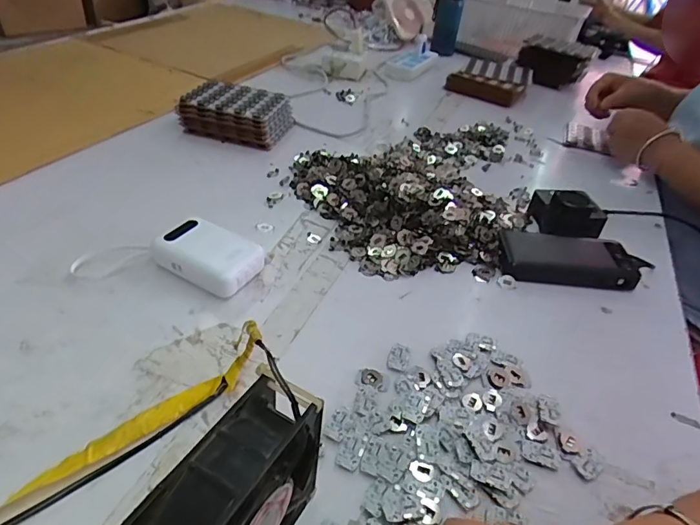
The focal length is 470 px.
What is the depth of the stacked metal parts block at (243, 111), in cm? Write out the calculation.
Edge pixels: (179, 101), (292, 125)
True size ≈ 18.9 cm
Size in pixels = √((292 − 179)² + (125 − 101)²) = 116 px
Distance = focal length × true size / size in pixels = 470 × 18.9 / 116 = 76.6 cm
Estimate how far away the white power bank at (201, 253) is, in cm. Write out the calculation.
Edge pixels: (161, 234), (250, 280)
True size ≈ 10.8 cm
Size in pixels = √((250 − 161)² + (280 − 234)²) = 100 px
Distance = focal length × true size / size in pixels = 470 × 10.8 / 100 = 50.8 cm
